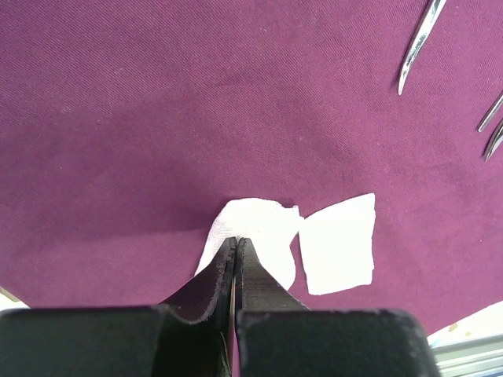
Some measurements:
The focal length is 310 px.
**Question:** Is the target, the purple cloth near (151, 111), left or right of where the fingers are?
**Answer:** Easy: left.

**Question:** What is the remaining forward travel for the fingers to reach the purple cloth? Use mm. Roughly is fine.
**Answer:** Estimated 24 mm.

